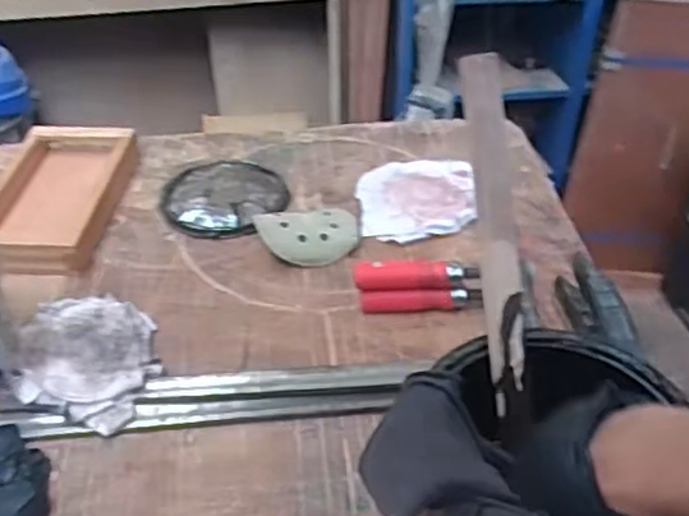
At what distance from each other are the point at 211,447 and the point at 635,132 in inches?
65.16

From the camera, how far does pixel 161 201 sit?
3.129ft

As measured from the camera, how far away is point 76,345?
0.751 meters

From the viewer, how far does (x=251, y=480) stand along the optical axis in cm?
65.8

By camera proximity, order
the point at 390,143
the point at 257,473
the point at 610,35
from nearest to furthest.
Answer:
1. the point at 257,473
2. the point at 390,143
3. the point at 610,35

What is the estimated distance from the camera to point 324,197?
96.7 centimetres

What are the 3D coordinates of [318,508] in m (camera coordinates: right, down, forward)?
(-0.021, 0.202, 0.633)

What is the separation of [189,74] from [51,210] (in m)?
1.720

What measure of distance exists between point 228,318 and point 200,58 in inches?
75.04

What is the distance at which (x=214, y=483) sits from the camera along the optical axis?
25.85 inches

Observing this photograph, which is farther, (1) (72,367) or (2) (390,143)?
(2) (390,143)

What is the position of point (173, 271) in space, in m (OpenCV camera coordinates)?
(-0.189, 0.015, 0.860)

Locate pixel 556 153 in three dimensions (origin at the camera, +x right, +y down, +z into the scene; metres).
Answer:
(0.548, -0.270, 2.064)

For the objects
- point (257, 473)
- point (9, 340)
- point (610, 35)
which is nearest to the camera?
point (257, 473)

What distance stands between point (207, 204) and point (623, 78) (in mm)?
1380

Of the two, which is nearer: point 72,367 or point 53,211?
point 72,367

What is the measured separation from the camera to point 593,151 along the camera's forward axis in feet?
6.717

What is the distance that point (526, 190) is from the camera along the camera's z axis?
3.221 ft

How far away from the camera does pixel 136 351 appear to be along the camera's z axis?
0.748 metres

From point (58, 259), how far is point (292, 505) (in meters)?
0.389

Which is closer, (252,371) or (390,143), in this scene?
(252,371)

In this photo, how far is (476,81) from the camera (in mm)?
489

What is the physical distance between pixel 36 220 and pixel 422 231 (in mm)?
444
